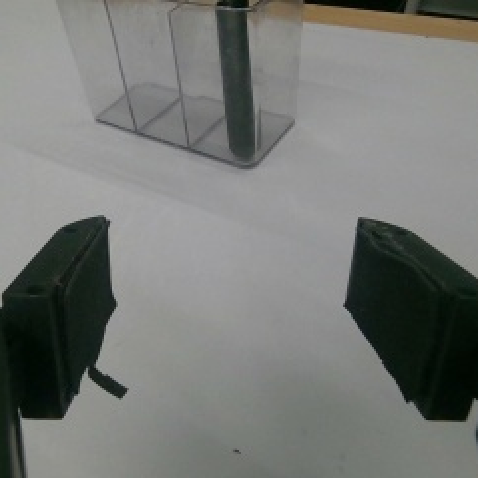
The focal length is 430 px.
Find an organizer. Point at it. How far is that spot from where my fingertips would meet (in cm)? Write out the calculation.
Where the fingertips would meet: at (230, 264), depth ≈ 11.2 cm
Organizer: at (190, 76), depth ≈ 21.8 cm
Ahead = object depth − fingertip depth = 21.8 − 11.2 = 10.6 cm
Right of the fingertips ≈ -1.2 cm
Down from the fingertips ≈ -8.8 cm
Distance = √(ahead² + right² + down²) = √(10.6² + (-1.2)² + (-8.8)²) = 13.8 cm
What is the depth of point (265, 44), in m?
0.199
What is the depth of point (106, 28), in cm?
23.0
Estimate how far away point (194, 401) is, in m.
0.162
